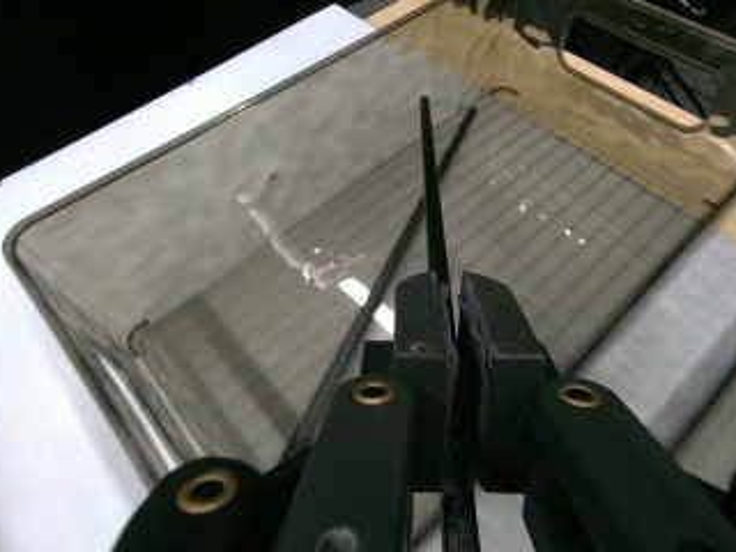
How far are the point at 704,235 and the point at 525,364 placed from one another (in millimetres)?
214

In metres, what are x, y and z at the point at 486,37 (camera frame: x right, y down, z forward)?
(0.065, -0.131, 0.270)

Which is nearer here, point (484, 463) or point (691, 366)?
point (484, 463)

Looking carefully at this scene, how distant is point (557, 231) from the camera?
24.1 centimetres

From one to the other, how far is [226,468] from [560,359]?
175mm

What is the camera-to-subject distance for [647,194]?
24.8 centimetres

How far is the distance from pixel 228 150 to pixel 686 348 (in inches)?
8.18

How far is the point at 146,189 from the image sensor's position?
19.3 cm

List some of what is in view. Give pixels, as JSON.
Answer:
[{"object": "thin black chopstick", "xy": [431, 182]}]

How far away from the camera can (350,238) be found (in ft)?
0.818

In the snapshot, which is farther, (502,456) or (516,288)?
(516,288)

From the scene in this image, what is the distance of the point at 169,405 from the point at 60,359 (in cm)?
6.1

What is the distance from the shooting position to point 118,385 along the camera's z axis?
0.502ft

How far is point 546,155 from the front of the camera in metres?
0.268

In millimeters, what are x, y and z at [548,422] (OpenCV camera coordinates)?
(24, 19, 65)

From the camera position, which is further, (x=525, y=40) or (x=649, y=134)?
(x=525, y=40)

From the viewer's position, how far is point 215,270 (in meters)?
0.241

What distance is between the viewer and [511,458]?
75 millimetres
